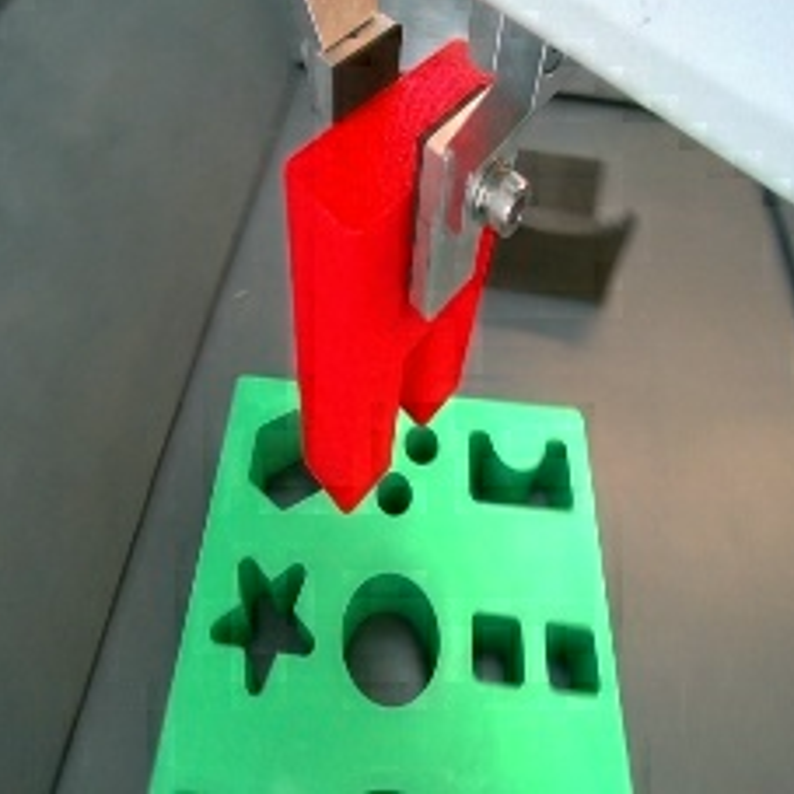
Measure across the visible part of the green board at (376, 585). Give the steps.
Actual span: about 22.9 cm
Edge pixels: (194, 585), (603, 585)
Span in the image = 603 - 194 = 409 px
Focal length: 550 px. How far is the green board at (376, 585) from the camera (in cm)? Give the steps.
Depth = focal length * actual span / span in the image = 550 * 22.9 / 409 = 30.8 cm
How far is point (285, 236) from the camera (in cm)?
50.6
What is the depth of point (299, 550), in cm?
31.5
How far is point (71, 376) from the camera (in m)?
0.358
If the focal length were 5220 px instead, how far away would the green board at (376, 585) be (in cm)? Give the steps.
Depth = focal length * actual span / span in the image = 5220 * 22.9 / 409 = 292.3 cm
